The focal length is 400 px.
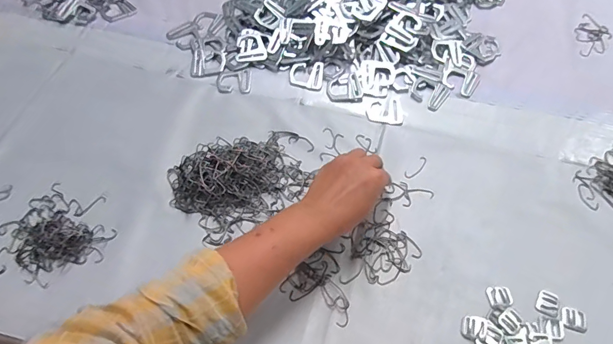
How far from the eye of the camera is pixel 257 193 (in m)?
0.513

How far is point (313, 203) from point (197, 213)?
0.175 m

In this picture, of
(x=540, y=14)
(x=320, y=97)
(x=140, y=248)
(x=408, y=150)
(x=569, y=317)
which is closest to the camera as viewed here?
(x=569, y=317)

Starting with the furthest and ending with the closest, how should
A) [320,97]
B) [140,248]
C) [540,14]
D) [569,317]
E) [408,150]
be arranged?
[540,14] → [320,97] → [408,150] → [140,248] → [569,317]

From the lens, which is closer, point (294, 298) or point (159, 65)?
point (294, 298)

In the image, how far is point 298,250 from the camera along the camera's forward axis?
388mm

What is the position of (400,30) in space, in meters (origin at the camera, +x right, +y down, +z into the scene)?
(0.146, -0.218, 0.609)

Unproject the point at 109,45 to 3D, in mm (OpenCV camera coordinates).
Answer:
(-313, -203, 676)

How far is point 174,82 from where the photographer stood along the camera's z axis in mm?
620

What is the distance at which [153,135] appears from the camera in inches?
22.31

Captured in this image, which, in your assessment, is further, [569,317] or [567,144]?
[567,144]

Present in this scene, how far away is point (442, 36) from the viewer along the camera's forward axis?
62.1 cm

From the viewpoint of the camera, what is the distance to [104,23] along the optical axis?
70.3 cm

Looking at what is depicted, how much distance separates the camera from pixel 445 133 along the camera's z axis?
0.547 metres

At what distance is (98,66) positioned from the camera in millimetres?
649

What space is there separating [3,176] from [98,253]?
7.12 inches

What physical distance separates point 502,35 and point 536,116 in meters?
0.165

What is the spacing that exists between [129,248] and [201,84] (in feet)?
0.859

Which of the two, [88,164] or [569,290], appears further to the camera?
[88,164]

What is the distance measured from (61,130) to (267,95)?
285mm

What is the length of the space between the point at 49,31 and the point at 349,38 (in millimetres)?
481

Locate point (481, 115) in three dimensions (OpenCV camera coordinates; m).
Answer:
(0.255, -0.082, 0.564)

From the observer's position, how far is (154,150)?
1.822ft
